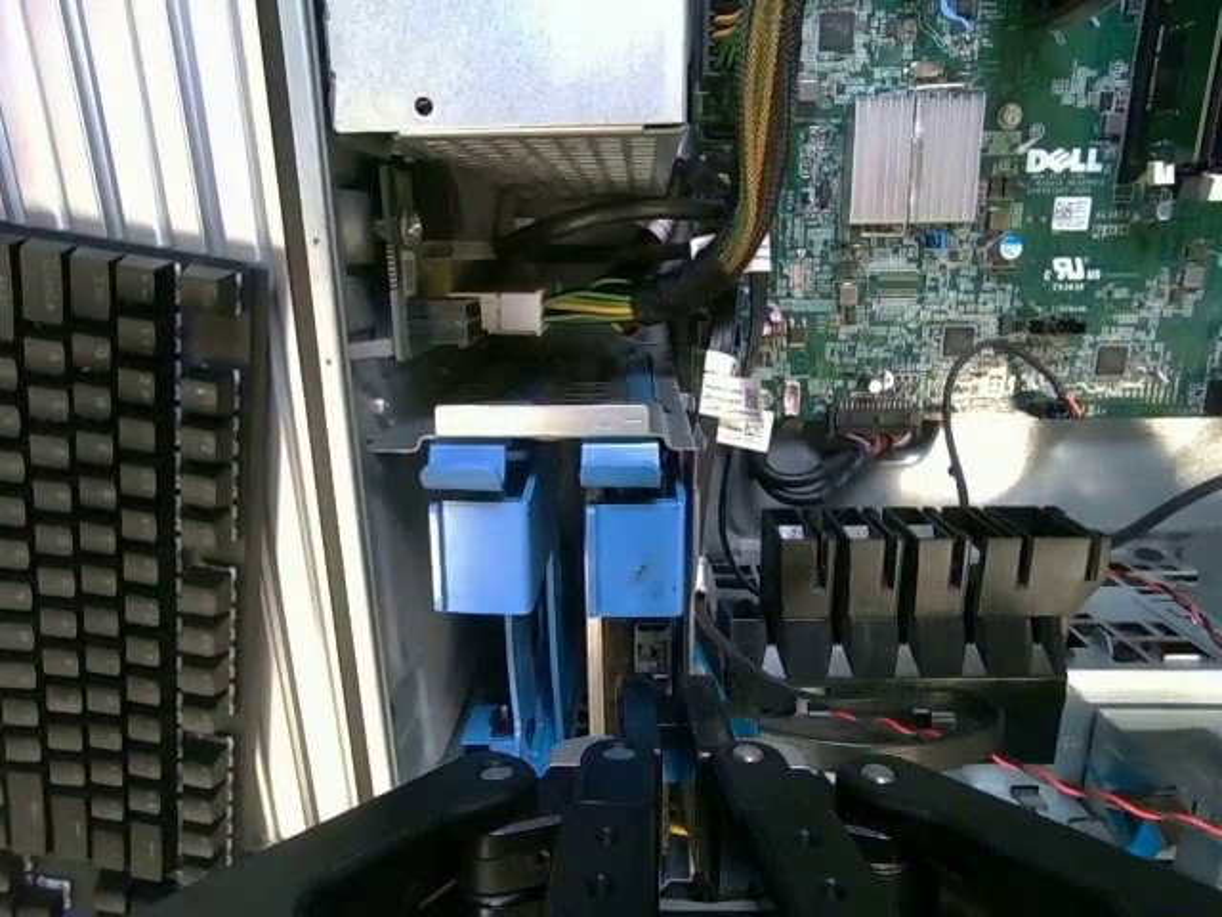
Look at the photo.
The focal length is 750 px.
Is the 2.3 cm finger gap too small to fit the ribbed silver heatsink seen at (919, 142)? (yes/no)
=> yes
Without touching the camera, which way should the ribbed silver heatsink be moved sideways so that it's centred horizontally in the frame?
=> left
